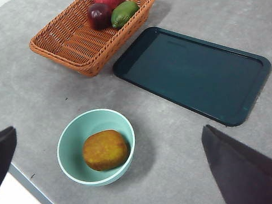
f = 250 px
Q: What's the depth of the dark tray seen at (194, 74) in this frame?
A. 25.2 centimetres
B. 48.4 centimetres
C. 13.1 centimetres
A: B. 48.4 centimetres
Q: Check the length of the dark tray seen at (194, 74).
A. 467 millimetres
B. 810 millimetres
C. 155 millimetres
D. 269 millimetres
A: D. 269 millimetres
